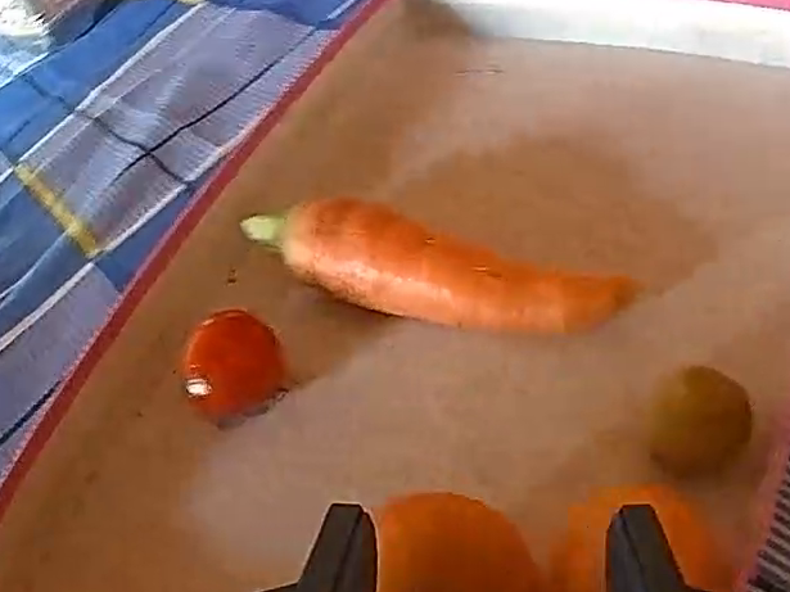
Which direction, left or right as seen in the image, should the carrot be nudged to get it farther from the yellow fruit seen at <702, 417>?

left

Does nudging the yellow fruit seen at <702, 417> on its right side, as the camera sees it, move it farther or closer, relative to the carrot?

closer

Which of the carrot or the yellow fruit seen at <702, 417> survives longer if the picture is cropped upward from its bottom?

the carrot

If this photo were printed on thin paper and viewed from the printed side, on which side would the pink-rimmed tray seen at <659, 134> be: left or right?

right

